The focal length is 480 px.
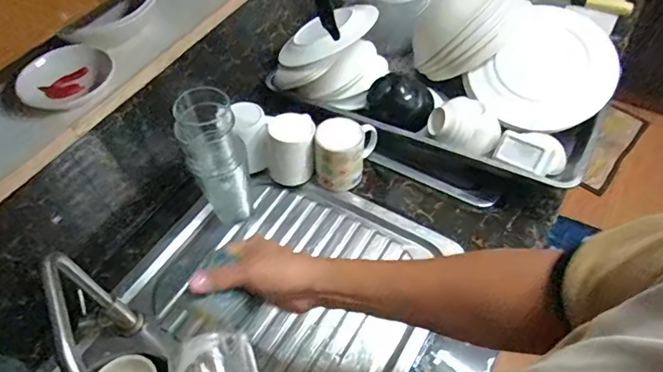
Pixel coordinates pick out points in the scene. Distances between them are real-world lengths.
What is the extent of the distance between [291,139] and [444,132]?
25.0 centimetres

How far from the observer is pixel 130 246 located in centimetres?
73.8

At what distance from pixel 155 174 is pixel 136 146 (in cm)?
5.6

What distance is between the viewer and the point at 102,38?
457mm

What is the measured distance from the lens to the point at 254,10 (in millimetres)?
809

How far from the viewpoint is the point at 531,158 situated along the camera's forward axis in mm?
747

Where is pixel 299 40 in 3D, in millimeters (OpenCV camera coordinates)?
(-57, -262, 866)

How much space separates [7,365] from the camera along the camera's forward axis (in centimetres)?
58.8

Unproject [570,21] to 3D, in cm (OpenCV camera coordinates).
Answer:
(40.9, -28.3, 82.7)

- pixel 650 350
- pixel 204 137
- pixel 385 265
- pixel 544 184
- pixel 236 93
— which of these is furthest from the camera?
pixel 236 93

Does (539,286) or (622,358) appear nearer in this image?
(622,358)

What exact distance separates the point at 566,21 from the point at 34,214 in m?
0.876

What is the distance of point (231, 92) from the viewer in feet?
2.674

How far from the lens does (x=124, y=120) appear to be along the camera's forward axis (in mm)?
701

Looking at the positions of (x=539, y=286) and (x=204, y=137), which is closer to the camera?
(x=539, y=286)

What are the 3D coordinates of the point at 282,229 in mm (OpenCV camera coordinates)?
(-82, 72, 793)

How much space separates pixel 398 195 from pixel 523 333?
1.254 ft

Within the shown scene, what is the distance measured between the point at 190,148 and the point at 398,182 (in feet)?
1.168

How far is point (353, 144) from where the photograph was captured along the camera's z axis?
76.5cm

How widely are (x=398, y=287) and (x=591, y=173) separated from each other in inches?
64.76

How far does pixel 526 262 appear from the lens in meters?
0.463

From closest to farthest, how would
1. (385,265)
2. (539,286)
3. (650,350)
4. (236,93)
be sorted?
(650,350), (539,286), (385,265), (236,93)

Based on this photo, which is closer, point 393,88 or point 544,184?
point 544,184
